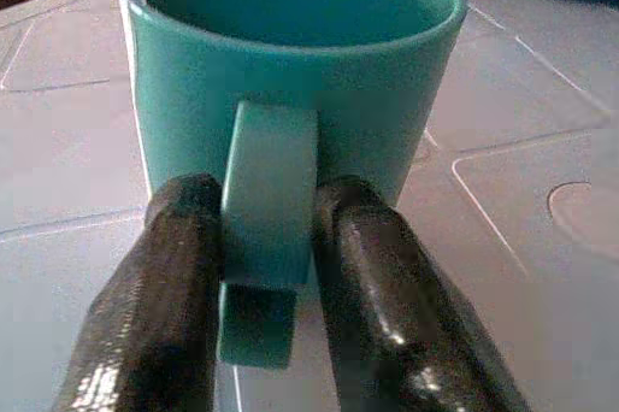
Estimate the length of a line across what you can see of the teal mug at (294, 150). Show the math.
Actual span ≈ 7.5 cm
Edge pixels: (132, 92), (399, 188)
Apparent span = √((399 − 132)² + (188 − 92)²) = 284 px
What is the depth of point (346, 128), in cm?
9.9
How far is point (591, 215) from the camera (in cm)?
18.4
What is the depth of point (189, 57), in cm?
9.4
